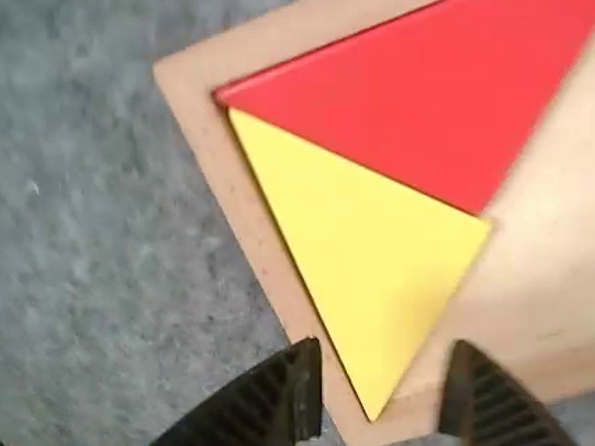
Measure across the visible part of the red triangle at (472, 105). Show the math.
Actual span ≈ 4.3 cm
Edge pixels: (433, 5), (502, 180)
Span in the image = √((502 - 433)² + (180 - 5)²) = 188 px
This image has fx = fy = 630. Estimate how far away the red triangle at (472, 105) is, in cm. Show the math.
Distance = focal length × actual span / span in the image = 630 × 4.3 / 188 = 14.4 cm
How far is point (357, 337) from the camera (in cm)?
17.3
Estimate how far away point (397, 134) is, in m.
0.146
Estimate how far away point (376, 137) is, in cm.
14.7
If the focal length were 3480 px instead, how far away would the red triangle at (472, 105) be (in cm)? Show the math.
Distance = focal length × actual span / span in the image = 3480 × 4.3 / 188 = 79.6 cm
